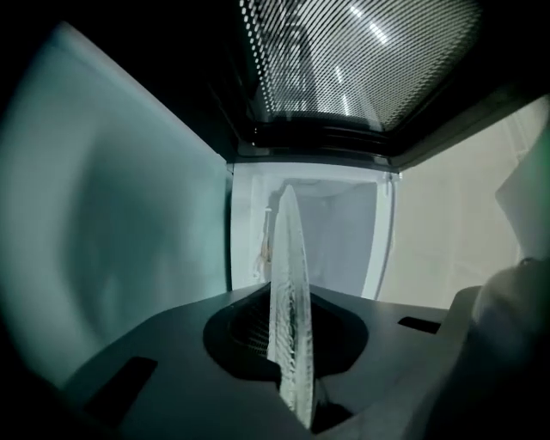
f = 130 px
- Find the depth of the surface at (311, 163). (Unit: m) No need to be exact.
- Somewhere near 0.16 meters.
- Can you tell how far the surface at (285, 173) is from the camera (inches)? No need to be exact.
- Its depth is about 7 inches.
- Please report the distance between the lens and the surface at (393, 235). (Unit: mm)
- It's about 157 millimeters away.
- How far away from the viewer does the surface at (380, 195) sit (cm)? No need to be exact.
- That's 16 centimeters.
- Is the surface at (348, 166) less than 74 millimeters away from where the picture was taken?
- no
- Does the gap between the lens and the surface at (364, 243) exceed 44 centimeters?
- no
